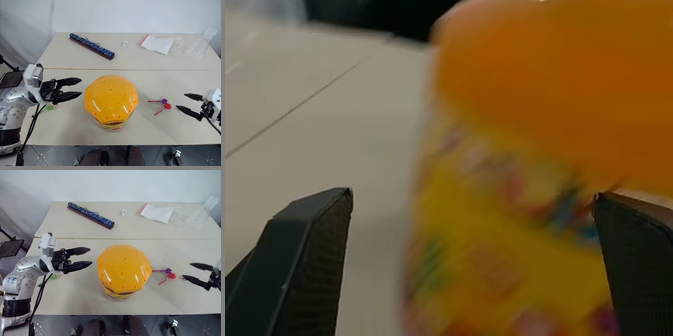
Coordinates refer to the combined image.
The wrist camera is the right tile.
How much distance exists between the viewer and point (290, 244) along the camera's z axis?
7.1 centimetres

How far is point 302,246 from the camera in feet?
0.232

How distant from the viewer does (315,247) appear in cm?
7.5

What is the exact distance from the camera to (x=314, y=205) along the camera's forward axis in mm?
85

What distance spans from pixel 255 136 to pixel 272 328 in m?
0.429

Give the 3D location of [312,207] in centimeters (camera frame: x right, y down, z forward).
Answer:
(-2.3, 0.7, 8.4)

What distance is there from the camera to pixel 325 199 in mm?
90

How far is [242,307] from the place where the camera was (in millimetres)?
62

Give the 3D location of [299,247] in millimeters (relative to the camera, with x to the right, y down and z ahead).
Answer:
(-21, 11, 70)

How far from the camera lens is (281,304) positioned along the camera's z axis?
2.43 inches

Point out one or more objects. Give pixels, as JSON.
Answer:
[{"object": "jar", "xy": [630, 86]}]

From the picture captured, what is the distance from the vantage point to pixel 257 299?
0.205 feet
